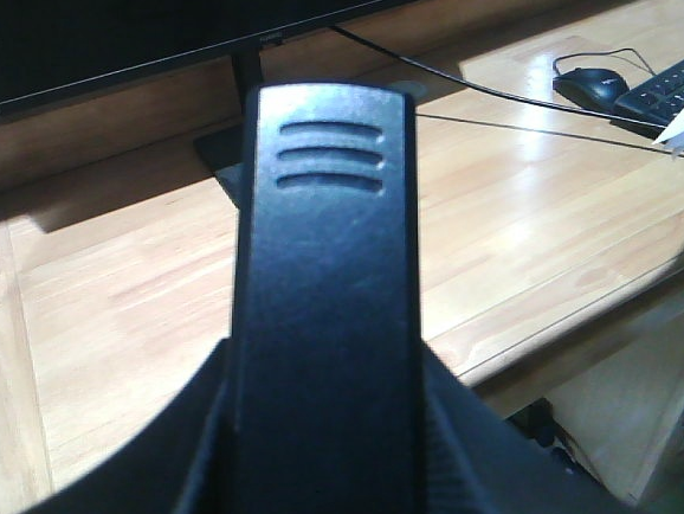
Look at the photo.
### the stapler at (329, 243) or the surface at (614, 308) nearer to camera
the stapler at (329, 243)

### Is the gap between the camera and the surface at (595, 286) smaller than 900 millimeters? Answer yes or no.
yes

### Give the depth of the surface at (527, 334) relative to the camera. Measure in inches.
18.8 inches

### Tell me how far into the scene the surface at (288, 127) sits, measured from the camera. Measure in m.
0.109 meters

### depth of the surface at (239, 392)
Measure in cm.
9.3 centimeters

